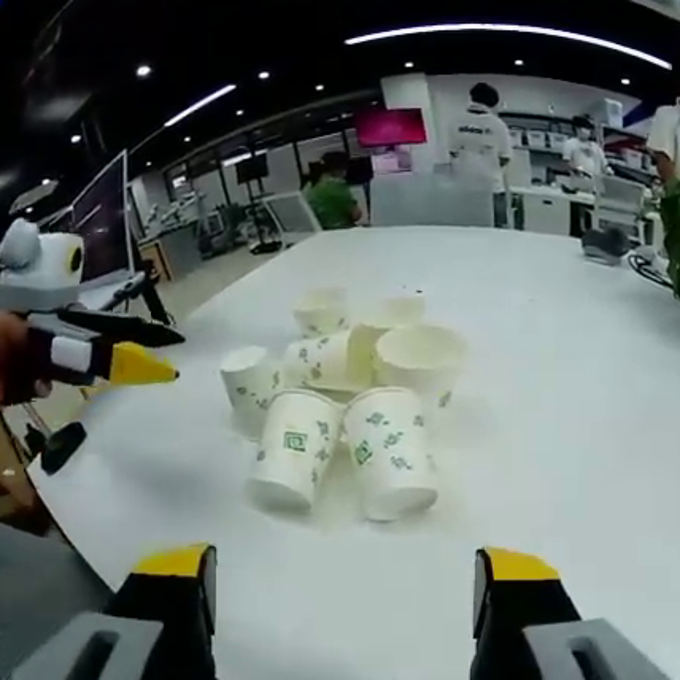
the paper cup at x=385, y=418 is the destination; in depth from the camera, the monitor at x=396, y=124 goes closer
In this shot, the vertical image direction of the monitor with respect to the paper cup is up.
